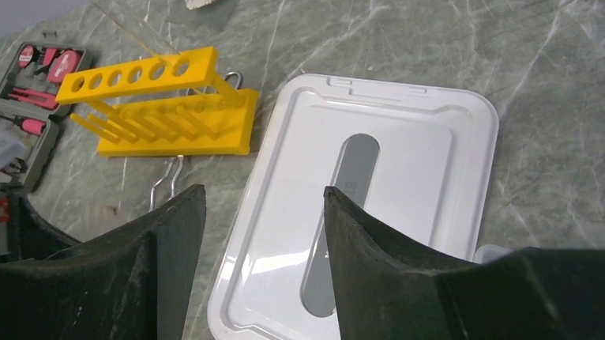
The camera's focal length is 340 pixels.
> How distant is the white lid @ x=409, y=166 from the gripper fingertips?
Roughly 7.9in
